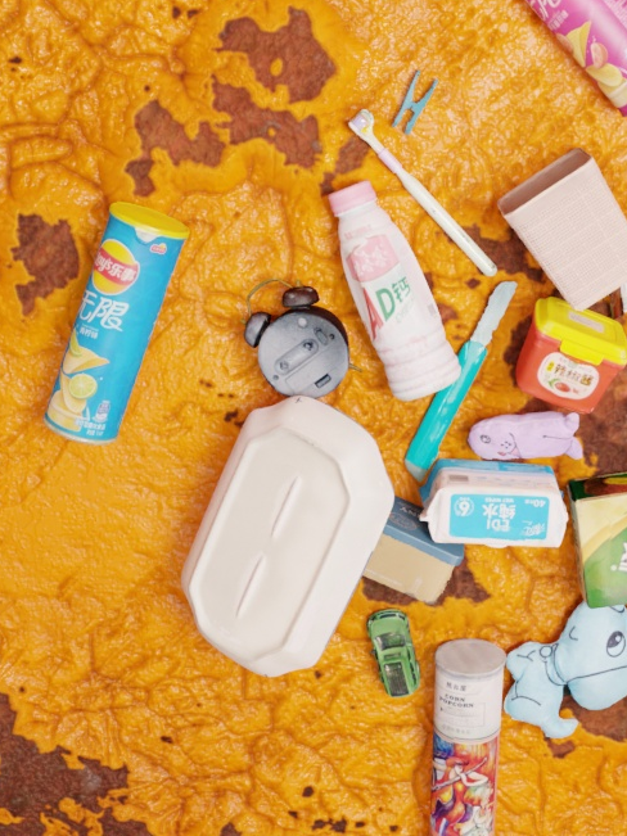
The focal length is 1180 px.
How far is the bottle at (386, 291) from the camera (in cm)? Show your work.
Opposite edges: (347, 186), (432, 393)
Actual span parallel to the image plane ≈ 20.1 cm
Span in pixels = √((432 − 347)² + (393 − 186)²) = 224 px
Distance from the camera = focal length × actual span / span in pixels = 1180 × 20.1 / 224 = 105.9 cm
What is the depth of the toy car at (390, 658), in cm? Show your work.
Opposite edges: (384, 609), (404, 696)
Actual span parallel to the image plane ≈ 8.9 cm
Span in pixels = √((404 − 384)² + (696 − 609)²) = 89 px
Distance from the camera = focal length × actual span / span in pixels = 1180 × 8.9 / 89 = 118.0 cm
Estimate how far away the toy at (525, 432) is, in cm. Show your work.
Opposite edges: (468, 442), (579, 440)
Actual span parallel to the image plane ≈ 10.4 cm
Span in pixels = √((579 − 468)² + (442 − 440)²) = 111 px
Distance from the camera = focal length × actual span / span in pixels = 1180 × 10.4 / 111 = 110.6 cm
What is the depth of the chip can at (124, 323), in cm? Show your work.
Opposite edges: (152, 208), (77, 440)
Actual span parallel to the image plane ≈ 21.9 cm
Span in pixels = √((152 − 77)² + (440 − 208)²) = 244 px
Distance from the camera = focal length × actual span / span in pixels = 1180 × 21.9 / 244 = 105.9 cm
